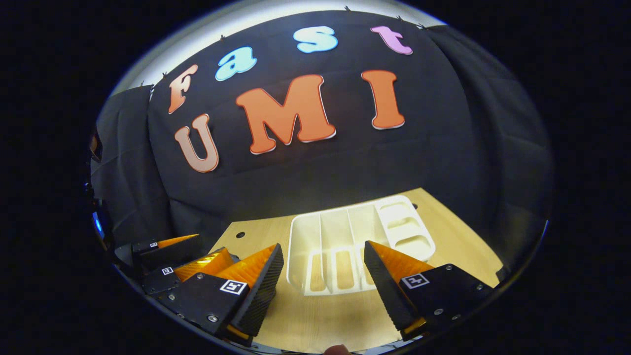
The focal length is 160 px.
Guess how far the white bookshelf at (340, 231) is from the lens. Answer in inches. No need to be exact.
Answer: 19in
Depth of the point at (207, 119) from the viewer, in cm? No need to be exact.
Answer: 54cm
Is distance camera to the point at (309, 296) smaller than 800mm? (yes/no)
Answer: yes
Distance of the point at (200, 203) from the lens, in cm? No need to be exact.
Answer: 78cm
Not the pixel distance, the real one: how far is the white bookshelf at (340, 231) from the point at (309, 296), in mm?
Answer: 252mm
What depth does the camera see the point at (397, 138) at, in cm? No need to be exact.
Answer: 59cm
